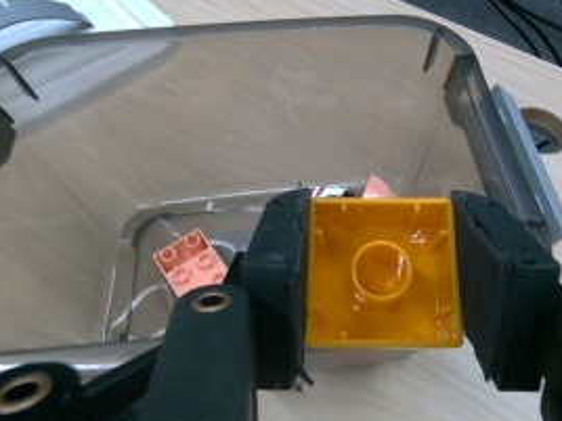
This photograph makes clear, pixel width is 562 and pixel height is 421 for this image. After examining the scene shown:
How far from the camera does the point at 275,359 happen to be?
79mm

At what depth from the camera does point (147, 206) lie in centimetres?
33.5

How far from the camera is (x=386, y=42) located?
22.9 cm

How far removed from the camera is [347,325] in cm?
9.6

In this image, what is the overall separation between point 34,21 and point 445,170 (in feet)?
1.24

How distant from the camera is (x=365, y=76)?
24.8 cm

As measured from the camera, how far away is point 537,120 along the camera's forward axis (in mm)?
360

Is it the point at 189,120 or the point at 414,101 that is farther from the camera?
the point at 189,120

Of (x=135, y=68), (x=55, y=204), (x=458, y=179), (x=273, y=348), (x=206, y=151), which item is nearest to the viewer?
(x=273, y=348)

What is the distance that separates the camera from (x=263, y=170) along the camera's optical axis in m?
0.32

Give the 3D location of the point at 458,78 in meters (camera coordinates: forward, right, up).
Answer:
(0.209, 0.086, 0.064)

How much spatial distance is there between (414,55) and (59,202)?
0.21 meters

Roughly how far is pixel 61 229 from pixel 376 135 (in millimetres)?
194

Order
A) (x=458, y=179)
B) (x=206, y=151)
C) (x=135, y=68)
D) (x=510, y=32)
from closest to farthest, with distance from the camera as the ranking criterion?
(x=458, y=179) → (x=135, y=68) → (x=206, y=151) → (x=510, y=32)

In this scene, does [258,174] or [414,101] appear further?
[258,174]

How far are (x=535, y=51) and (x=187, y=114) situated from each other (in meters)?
1.36

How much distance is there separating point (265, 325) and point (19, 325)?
0.662 feet

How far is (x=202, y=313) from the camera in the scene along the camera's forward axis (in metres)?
0.07

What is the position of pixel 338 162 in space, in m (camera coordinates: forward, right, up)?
(0.313, 0.041, 0.033)

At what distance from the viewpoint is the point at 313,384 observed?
0.26 m

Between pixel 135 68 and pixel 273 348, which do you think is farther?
pixel 135 68

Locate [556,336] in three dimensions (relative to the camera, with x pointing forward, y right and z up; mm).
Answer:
(67, 44, -20)

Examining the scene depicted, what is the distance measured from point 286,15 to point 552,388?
432 mm
